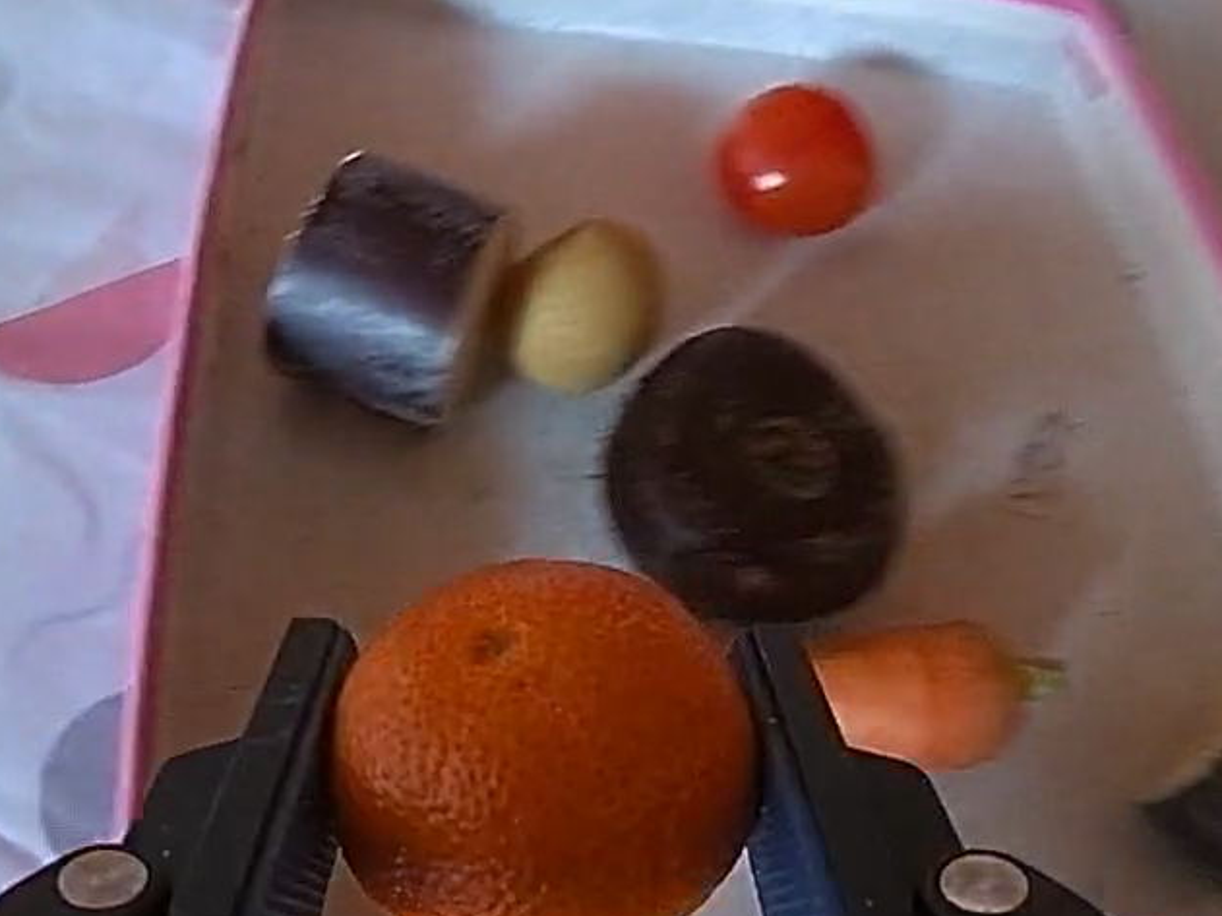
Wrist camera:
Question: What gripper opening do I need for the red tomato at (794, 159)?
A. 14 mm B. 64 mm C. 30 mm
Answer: C

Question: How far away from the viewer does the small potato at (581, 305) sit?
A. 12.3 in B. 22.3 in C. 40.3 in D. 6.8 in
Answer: D

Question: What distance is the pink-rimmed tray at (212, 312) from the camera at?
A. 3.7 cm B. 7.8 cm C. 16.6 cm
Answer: C

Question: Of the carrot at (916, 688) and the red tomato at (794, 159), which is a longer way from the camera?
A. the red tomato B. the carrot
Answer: A

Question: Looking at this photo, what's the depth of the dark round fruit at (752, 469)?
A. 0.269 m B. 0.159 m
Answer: B

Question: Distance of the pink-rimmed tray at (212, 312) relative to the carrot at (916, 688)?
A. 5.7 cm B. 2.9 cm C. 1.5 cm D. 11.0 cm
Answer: D

